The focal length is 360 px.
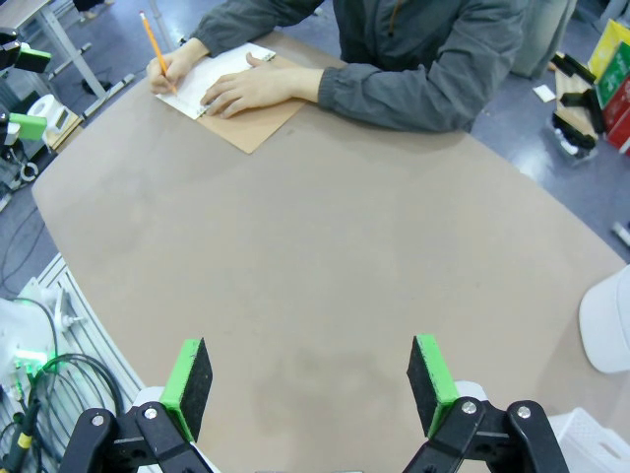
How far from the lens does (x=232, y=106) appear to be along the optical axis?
0.541 meters

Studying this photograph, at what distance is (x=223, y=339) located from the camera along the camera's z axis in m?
0.426

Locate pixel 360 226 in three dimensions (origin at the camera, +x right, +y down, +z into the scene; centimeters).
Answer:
(6.1, -2.7, 47.1)

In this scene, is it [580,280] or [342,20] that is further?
[342,20]

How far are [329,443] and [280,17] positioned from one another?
0.756m

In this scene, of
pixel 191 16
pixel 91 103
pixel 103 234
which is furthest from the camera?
pixel 191 16

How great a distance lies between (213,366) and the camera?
0.414 m

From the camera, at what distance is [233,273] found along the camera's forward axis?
0.459m

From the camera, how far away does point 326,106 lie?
535 mm

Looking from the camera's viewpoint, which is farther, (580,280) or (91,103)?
(91,103)

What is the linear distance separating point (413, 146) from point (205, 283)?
14.21 inches

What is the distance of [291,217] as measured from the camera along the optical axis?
0.483m

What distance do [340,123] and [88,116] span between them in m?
2.092

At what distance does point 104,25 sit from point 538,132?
137.94 inches

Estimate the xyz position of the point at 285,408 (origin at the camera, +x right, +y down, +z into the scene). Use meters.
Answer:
(-0.034, 0.189, 0.390)

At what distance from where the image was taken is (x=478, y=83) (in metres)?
0.443

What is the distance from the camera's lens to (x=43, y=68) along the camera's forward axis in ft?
0.825

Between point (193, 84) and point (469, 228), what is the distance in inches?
21.42

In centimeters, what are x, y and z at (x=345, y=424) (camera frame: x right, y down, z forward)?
(3.5, 20.4, 37.8)

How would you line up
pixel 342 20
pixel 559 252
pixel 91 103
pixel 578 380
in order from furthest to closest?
pixel 91 103, pixel 342 20, pixel 559 252, pixel 578 380

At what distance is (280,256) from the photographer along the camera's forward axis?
463 millimetres

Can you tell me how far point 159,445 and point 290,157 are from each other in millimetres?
483

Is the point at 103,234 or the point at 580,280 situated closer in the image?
the point at 580,280
